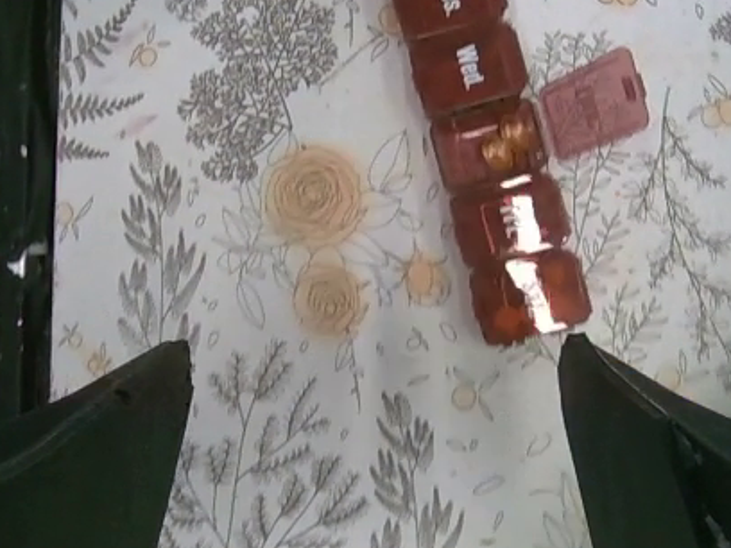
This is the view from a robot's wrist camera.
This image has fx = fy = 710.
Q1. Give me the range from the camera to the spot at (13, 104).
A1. The depth is 29.9 centimetres.

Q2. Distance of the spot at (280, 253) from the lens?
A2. Its depth is about 28.0 centimetres.

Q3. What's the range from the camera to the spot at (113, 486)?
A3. 10.7 centimetres, roughly.

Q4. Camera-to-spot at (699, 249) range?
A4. Maybe 26.3 centimetres.

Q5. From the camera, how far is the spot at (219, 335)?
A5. 28.2 centimetres from the camera.

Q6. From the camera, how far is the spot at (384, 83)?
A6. It's 27.8 centimetres away.

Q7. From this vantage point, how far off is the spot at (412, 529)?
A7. That's 27.1 centimetres.

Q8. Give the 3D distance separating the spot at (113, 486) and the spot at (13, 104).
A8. 24.4 centimetres

